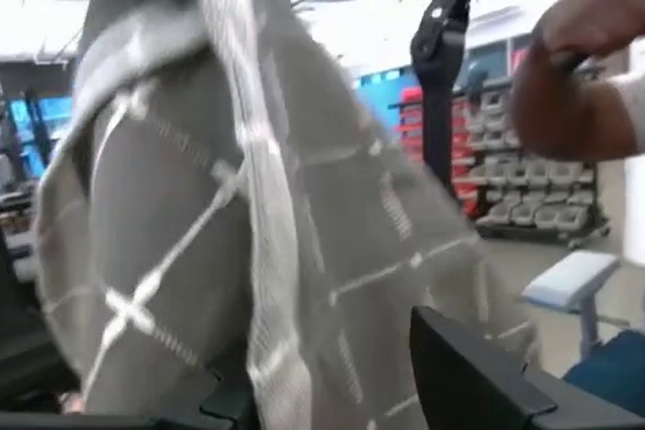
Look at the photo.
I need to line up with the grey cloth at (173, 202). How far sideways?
1.6 inches to the left

